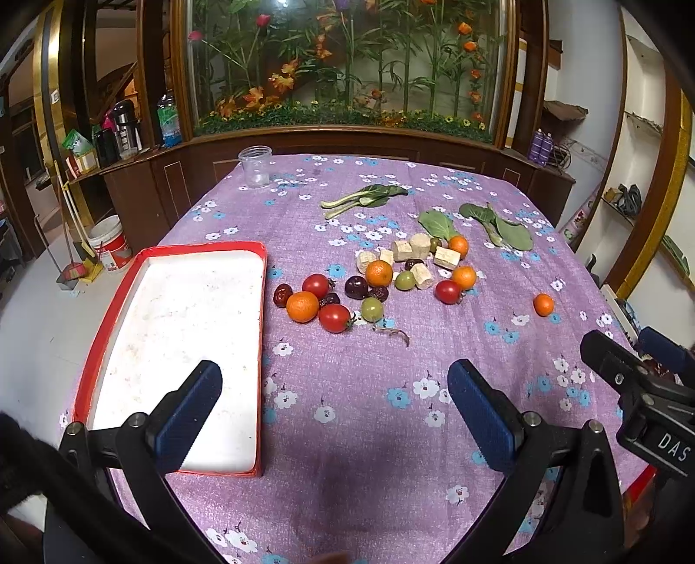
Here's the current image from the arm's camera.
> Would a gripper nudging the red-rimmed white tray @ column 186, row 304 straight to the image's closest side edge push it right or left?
Left.
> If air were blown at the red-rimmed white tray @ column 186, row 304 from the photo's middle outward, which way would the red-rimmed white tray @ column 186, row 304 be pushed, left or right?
Left.
